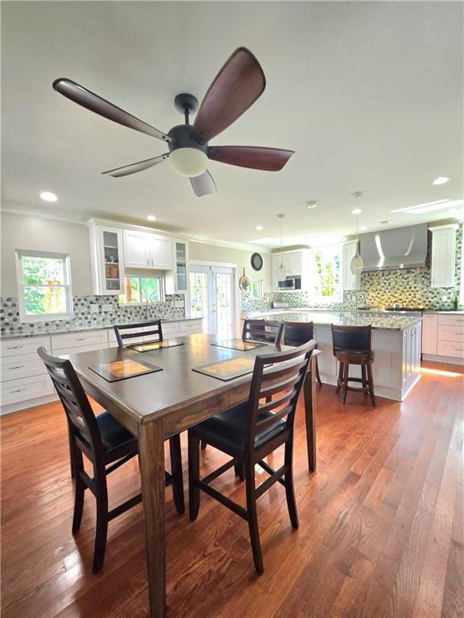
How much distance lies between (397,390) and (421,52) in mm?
3026

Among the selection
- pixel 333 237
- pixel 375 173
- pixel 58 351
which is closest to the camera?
pixel 375 173

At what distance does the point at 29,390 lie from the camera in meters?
3.07

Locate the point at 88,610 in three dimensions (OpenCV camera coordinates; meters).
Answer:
(-0.61, 1.28, 1.09)

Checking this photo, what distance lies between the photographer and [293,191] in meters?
3.10

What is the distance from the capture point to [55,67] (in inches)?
53.0

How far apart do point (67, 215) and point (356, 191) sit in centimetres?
393

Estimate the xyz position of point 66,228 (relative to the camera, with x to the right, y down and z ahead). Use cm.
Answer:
(-239, -116, 370)

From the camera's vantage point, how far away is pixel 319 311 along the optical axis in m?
6.32

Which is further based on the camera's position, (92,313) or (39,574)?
(92,313)

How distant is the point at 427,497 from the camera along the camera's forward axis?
1628mm

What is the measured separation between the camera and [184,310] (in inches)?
204

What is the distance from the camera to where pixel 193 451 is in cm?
148

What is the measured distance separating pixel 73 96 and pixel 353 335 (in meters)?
3.01

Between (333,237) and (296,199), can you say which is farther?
(333,237)

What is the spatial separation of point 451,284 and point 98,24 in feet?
19.2

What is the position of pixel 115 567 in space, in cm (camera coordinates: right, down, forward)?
(-57, 128, 126)

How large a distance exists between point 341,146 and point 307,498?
2.69 meters

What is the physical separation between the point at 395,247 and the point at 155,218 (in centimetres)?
463

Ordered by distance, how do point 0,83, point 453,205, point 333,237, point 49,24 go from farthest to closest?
point 333,237 → point 453,205 → point 0,83 → point 49,24

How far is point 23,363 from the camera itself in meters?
3.03

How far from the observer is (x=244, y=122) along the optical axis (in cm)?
181

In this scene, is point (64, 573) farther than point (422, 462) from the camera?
No
